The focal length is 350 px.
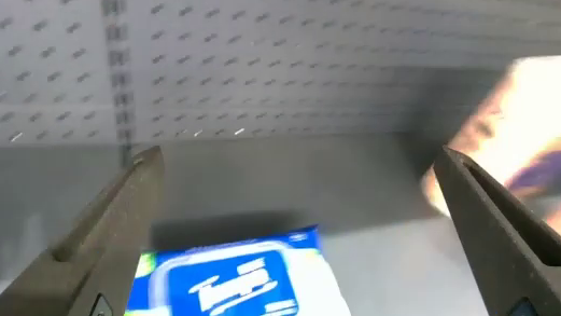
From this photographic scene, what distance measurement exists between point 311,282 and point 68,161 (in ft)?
0.94

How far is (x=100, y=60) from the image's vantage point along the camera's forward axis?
340 millimetres

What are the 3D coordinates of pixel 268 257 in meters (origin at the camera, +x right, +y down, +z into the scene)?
(-0.009, 0.082, 0.291)

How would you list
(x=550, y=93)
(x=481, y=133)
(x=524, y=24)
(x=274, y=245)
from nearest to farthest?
(x=274, y=245) → (x=550, y=93) → (x=481, y=133) → (x=524, y=24)

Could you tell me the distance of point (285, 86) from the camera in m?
0.43

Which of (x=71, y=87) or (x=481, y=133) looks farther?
(x=481, y=133)

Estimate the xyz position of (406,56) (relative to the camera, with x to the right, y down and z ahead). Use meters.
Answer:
(0.158, -0.126, 0.453)

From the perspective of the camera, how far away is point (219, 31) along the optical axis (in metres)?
0.36

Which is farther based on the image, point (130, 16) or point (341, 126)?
point (341, 126)

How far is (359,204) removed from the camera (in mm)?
433

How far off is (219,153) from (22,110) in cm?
20.8

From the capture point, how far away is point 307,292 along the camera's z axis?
0.911 ft

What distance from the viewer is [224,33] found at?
0.36m

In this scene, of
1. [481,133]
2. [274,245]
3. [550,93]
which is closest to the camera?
[274,245]

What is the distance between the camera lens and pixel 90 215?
88 mm

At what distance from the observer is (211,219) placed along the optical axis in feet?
1.20

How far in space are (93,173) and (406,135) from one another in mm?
439

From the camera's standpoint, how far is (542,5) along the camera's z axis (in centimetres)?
46.2

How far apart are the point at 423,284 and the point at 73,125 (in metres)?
0.41

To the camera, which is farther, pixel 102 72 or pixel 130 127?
pixel 130 127

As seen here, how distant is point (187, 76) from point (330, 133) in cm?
21.9

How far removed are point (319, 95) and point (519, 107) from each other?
0.21 meters

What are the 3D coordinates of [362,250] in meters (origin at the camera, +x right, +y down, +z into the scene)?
(0.090, 0.101, 0.386)
